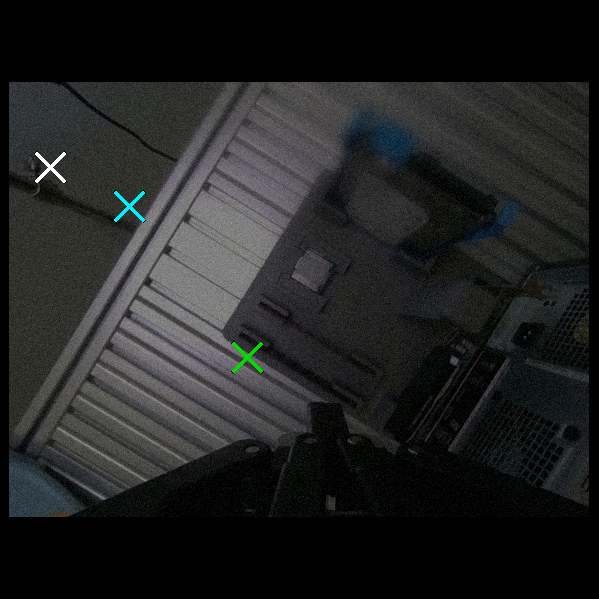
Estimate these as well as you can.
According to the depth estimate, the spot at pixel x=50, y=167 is 1.155 meters from the camera.
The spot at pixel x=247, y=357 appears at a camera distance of 0.378 meters.
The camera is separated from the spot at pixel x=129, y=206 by 1.156 meters.
